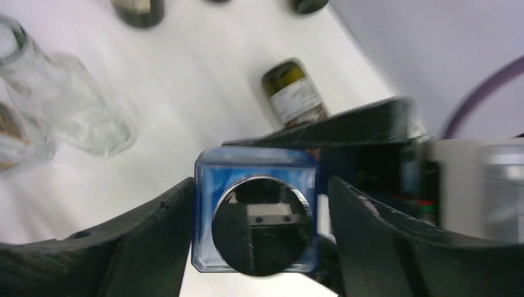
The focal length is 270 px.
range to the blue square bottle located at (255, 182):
12.5 cm
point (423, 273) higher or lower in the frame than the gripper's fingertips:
lower
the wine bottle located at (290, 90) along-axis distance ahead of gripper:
24.2 cm
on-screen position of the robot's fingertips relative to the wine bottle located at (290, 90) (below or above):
below
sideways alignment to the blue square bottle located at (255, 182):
left: 0.3 cm
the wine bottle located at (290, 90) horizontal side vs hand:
right
